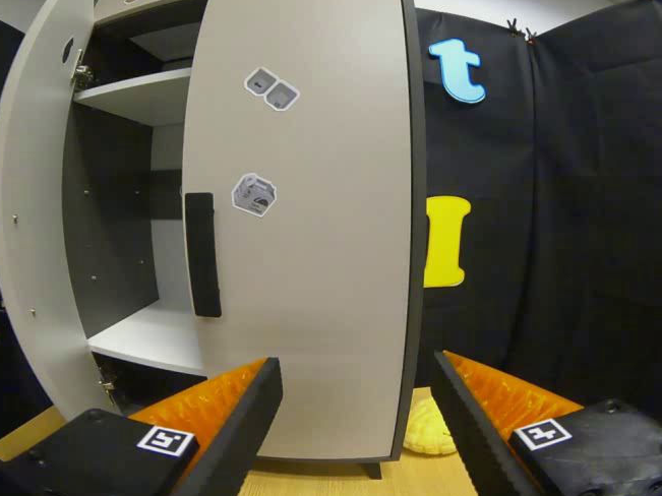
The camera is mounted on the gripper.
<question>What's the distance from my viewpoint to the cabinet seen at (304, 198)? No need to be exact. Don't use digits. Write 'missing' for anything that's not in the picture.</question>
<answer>Three hundred twenty-two millimetres</answer>
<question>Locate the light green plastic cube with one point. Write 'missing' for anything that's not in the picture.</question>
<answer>missing</answer>
